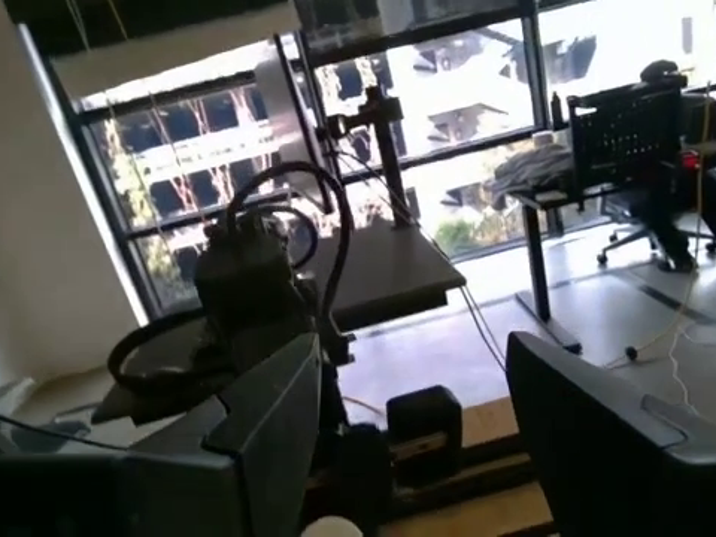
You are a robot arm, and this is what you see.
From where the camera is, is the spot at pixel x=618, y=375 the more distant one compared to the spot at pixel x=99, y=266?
No.
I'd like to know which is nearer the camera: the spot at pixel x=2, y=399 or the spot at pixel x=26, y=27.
spot at pixel x=2, y=399
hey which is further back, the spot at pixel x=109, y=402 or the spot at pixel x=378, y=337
spot at pixel x=378, y=337
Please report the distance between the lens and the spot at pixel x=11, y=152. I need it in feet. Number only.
10.0
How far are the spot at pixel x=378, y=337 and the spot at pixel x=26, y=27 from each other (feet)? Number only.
9.5
